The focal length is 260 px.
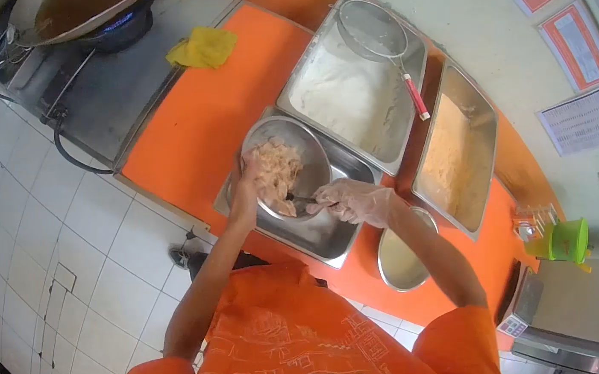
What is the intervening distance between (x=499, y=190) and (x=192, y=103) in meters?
1.21

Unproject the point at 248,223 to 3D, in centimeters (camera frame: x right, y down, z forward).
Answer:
(-8.0, 5.8, 40.5)

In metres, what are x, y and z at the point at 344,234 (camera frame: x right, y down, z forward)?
(0.110, 0.113, 0.621)

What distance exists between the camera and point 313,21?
0.87 metres

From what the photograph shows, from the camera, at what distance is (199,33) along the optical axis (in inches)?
24.92

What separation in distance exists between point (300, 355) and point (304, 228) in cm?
41.3

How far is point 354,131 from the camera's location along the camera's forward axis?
72.4cm

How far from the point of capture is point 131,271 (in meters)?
1.24

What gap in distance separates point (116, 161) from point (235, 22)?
0.55 meters

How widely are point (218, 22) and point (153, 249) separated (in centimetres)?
120.4

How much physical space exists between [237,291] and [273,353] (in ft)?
0.72

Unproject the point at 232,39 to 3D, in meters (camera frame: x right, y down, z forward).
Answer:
(-0.183, -0.430, 0.654)

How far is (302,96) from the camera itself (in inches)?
28.12

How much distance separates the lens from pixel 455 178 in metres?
0.82

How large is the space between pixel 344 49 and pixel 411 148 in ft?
1.27

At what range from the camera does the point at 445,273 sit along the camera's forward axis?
1.268 ft

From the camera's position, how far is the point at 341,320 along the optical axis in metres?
0.36

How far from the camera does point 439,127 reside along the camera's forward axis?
0.82m
